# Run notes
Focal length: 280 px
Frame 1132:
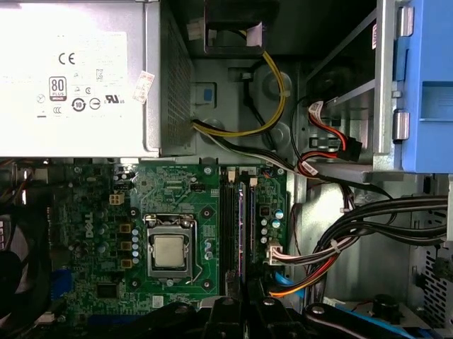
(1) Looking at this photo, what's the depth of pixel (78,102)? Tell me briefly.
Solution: Depth: 13.9 cm.
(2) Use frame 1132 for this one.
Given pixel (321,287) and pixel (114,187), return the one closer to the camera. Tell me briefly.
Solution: Pixel (321,287) sits closer.
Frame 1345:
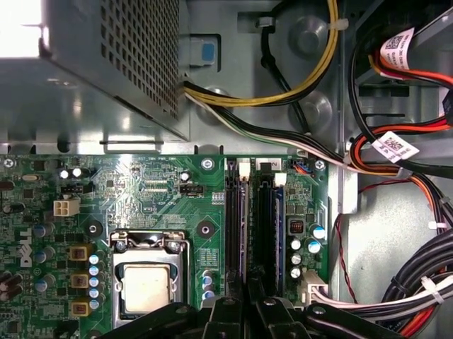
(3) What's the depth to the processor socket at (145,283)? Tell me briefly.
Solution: The depth is 18.0 cm.
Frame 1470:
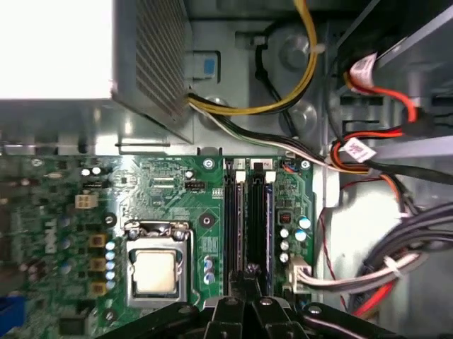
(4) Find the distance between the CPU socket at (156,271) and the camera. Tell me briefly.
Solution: Roughly 20.8 cm.
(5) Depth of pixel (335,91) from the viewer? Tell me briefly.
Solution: Around 21.4 cm.
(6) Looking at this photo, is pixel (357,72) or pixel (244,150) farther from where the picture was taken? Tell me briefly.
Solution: That would be pixel (244,150).
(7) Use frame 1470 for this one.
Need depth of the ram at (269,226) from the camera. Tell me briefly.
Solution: The depth is 20.0 cm.
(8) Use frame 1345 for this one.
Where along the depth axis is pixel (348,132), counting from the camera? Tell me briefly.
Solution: The depth is 18.7 cm.
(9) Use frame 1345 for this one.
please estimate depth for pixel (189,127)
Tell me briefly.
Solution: The depth is 19.2 cm.
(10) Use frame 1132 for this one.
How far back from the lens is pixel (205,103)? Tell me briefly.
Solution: Looks like 28.8 cm.
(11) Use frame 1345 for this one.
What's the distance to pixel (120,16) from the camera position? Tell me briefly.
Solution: I'd estimate 7.3 cm.
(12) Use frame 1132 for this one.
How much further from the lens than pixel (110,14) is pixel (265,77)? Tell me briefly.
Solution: Pixel (265,77) is 15.1 cm farther back.
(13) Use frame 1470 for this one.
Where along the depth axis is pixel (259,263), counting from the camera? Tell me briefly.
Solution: Looks like 19.9 cm.
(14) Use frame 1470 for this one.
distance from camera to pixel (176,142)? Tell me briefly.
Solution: Its depth is about 21.4 cm.
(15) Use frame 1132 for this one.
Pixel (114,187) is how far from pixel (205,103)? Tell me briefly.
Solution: Best guess: 12.7 cm.
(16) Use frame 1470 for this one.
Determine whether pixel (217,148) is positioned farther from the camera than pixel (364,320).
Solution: Yes.
